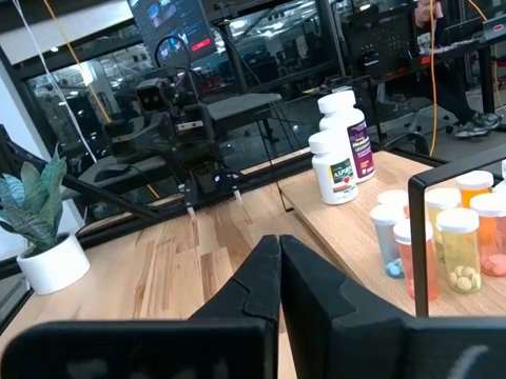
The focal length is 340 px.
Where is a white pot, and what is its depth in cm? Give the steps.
Position in the image: (55, 268)
Opposite edges: (47, 250), (65, 286)
Size in pixels = √((65 − 47)² + (286 − 250)²) = 40 px
Physical size ≈ 7.0 cm
Distance from the camera = focal length × physical size ÷ size in pixels = 340 × 7.0 ÷ 40 = 59.5 cm
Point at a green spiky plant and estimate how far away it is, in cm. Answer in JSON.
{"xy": [28, 210], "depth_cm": 55.4}
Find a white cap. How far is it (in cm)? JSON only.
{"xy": [458, 220], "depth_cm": 24.4}
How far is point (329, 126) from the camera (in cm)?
47.3
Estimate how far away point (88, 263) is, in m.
0.634
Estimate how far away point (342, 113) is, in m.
0.473
